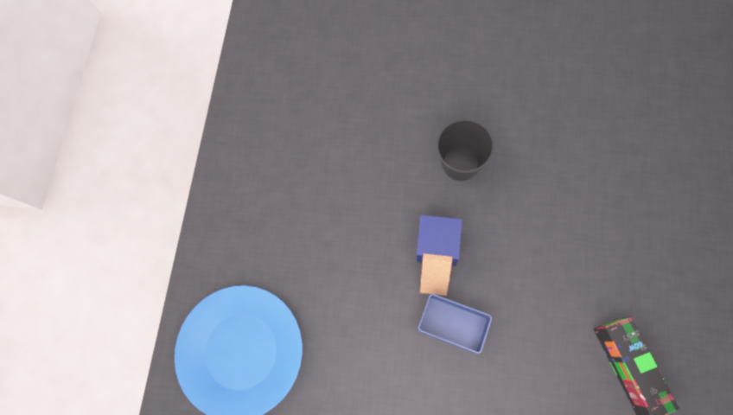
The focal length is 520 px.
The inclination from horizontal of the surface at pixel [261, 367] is 0 deg.
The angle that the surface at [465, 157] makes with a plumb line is 90 deg.
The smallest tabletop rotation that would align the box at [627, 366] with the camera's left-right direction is 69 deg.
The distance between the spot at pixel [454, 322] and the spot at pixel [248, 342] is 31.8 centimeters.
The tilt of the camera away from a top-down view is 16 deg.
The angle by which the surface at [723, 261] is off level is 0 deg.
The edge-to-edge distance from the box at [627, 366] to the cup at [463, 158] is 27.9 centimeters.
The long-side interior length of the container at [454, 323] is 9.0 centimeters.
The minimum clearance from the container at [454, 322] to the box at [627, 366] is 15.3 centimeters.
